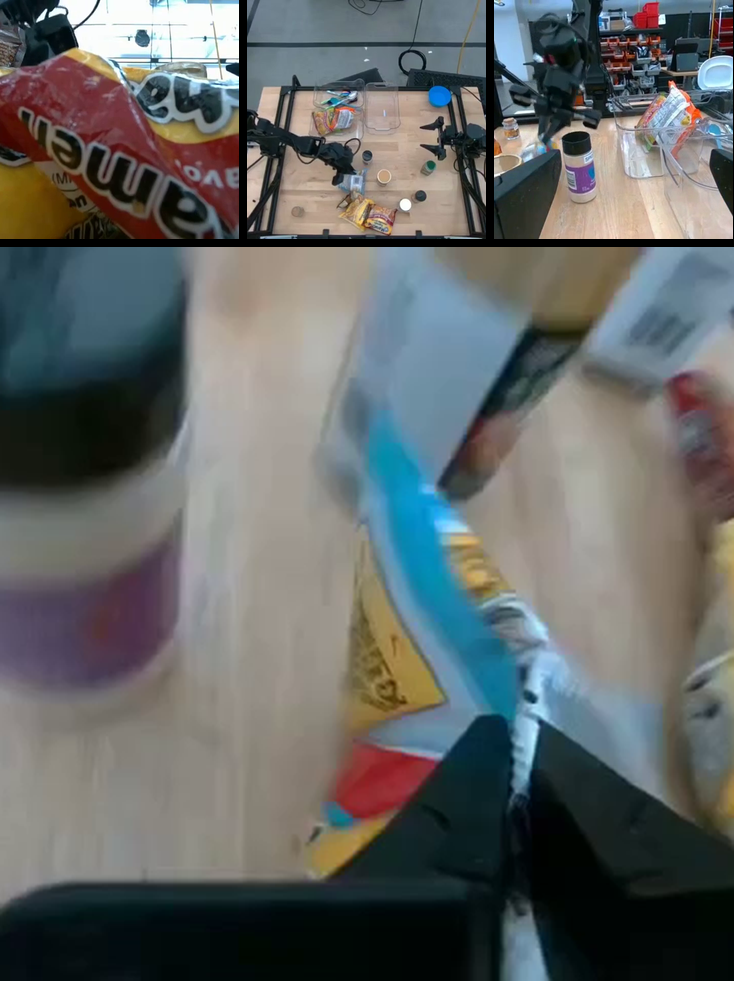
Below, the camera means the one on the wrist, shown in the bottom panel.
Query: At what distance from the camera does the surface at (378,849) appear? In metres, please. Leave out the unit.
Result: 0.064
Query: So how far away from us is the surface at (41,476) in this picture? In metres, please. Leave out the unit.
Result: 0.088
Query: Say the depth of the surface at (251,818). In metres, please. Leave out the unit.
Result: 0.166
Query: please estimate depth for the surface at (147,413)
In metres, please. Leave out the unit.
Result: 0.089
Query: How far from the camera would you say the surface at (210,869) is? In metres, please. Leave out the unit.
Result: 0.159
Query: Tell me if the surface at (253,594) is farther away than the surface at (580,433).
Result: No.
